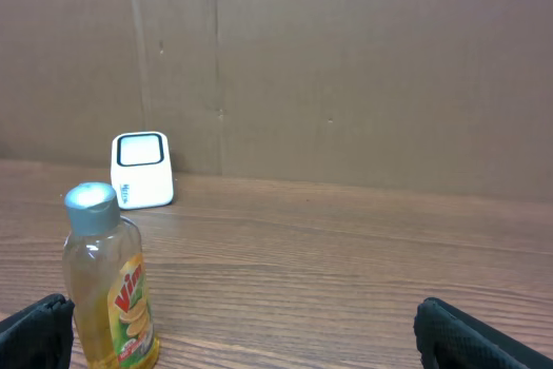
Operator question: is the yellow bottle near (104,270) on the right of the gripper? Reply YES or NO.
NO.
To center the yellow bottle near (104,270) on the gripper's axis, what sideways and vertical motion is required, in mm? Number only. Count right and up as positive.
(-98, -71)
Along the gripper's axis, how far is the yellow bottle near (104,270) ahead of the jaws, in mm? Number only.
109
